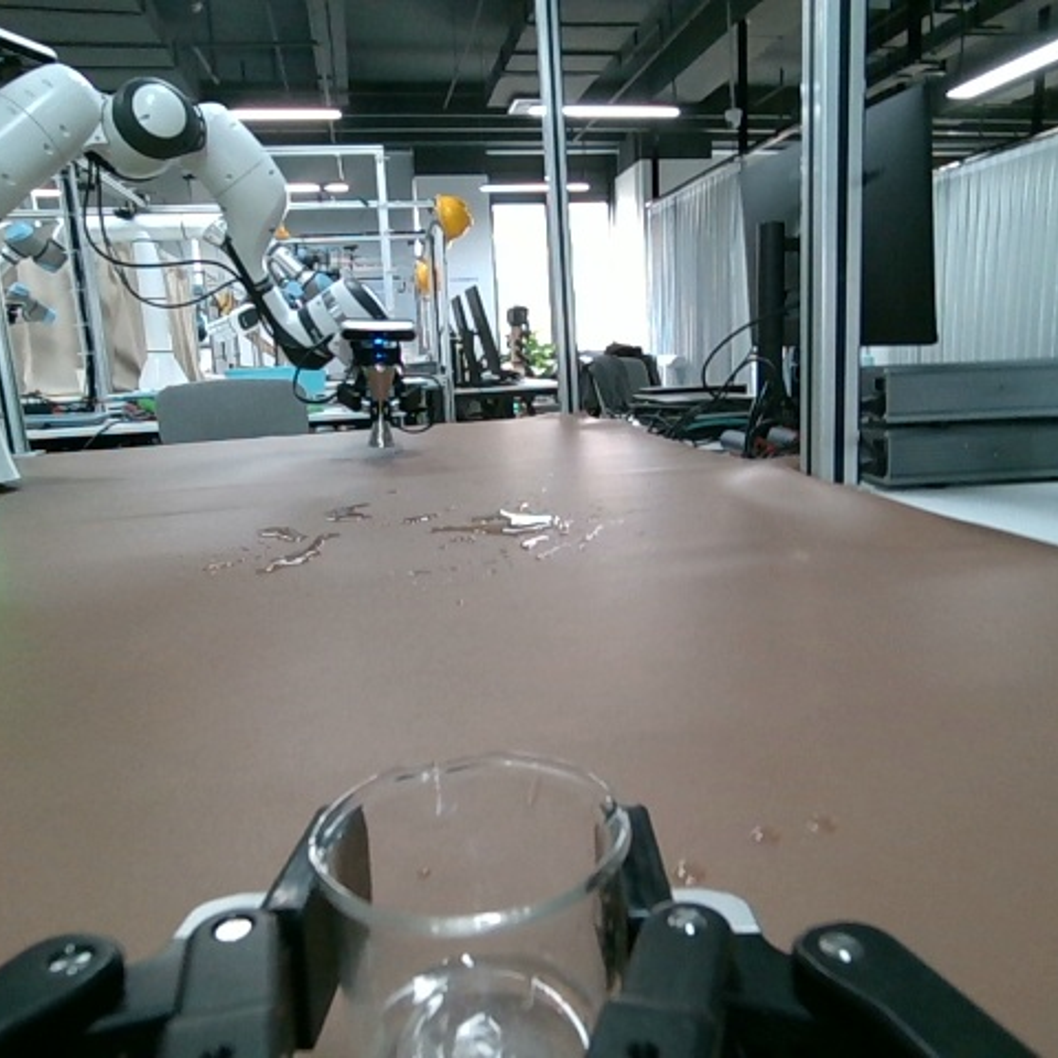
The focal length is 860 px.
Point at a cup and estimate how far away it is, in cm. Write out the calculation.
Position in the image: (483, 948)
Opposite edges: (333, 905), (622, 905)
Span in the image = 622 - 333 = 289 px
Physical span: about 4.3 cm
Depth = focal length * physical span / span in the image = 860 * 4.3 / 289 = 12.8 cm
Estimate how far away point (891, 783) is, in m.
0.278
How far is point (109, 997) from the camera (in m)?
0.103
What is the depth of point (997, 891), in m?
0.221
